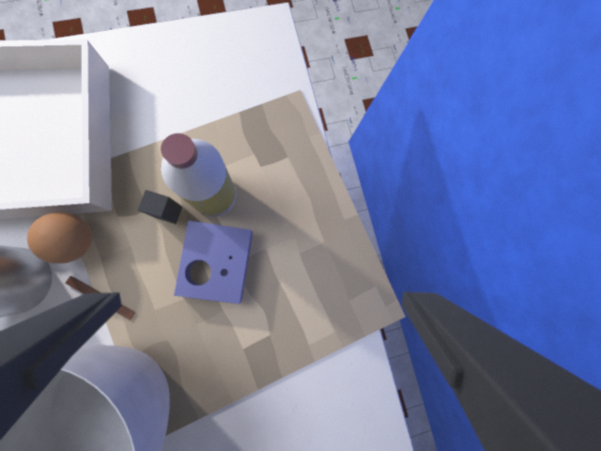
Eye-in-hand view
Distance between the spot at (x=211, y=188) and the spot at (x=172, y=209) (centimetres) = 11.5
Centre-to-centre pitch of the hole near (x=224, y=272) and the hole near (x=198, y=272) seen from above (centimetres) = 3.4
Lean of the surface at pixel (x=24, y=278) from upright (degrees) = 2
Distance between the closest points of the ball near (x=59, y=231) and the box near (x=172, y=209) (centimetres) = 7.5
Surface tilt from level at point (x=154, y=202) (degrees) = 0
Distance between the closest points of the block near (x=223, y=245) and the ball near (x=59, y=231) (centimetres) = 11.8
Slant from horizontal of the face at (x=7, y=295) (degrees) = 89
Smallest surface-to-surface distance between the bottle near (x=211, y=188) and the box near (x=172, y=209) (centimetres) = 1.4
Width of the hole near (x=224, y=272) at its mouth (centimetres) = 1.0
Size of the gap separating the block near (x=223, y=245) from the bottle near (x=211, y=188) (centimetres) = 1.4
